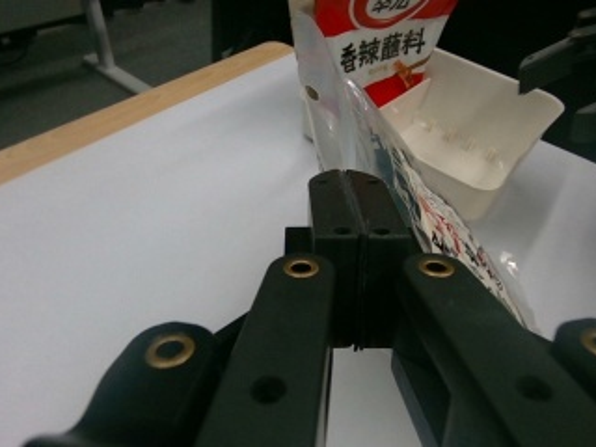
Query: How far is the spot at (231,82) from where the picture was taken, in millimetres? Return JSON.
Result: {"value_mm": 527}
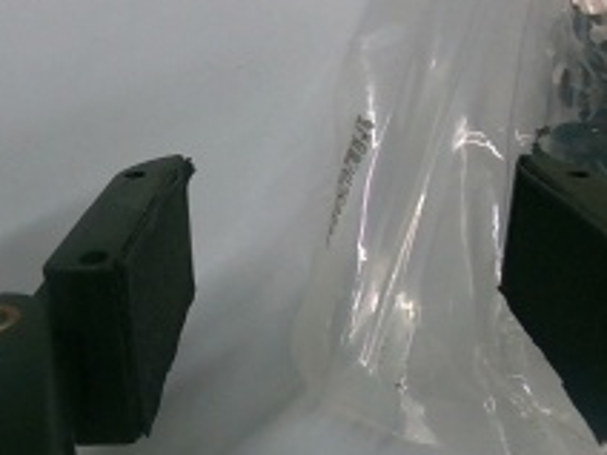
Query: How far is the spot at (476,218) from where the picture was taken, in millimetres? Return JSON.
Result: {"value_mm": 138}
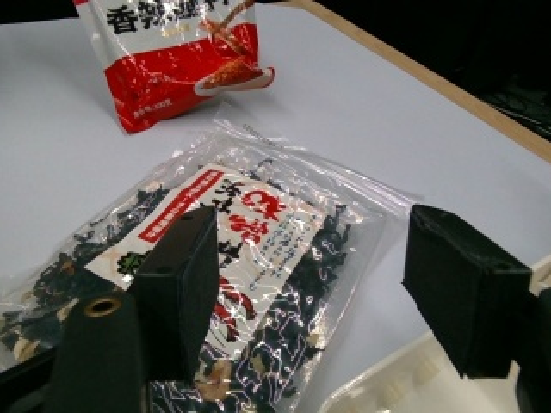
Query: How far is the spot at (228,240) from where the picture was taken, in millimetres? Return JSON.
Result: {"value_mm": 233}
